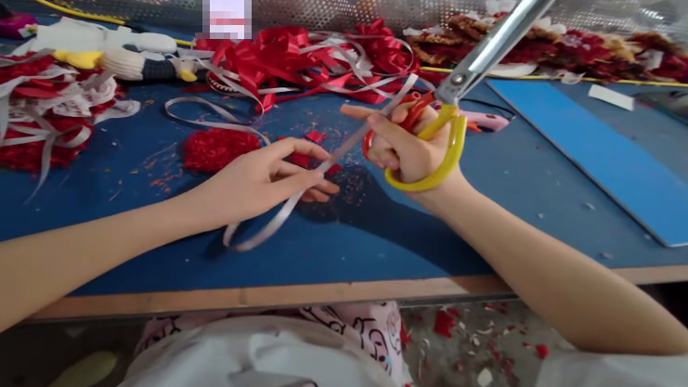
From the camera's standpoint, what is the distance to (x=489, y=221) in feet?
0.94

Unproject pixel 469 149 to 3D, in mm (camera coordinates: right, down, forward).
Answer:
(177, -87, 438)

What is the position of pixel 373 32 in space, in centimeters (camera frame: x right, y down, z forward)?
(5.5, -37.2, 45.6)

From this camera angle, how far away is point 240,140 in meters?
0.32

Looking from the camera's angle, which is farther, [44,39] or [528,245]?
[44,39]

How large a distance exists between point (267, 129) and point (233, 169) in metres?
0.14

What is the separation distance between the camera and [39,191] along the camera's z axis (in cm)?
24.7

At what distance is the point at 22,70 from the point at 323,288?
16.42 inches

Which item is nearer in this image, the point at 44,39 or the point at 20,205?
the point at 20,205

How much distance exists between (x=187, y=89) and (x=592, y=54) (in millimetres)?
780

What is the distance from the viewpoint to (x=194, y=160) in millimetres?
293

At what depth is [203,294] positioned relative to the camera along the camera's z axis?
25.3cm

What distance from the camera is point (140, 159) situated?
11.42 inches

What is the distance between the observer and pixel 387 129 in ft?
0.87

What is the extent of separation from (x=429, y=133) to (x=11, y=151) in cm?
40.1

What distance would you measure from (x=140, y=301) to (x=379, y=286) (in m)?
0.20

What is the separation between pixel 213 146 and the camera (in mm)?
309

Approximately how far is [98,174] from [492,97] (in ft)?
1.97

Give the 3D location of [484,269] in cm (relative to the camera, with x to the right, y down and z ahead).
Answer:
(13.2, 9.0, 33.6)

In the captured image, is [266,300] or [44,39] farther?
[44,39]

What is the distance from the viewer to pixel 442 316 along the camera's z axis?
1216 mm
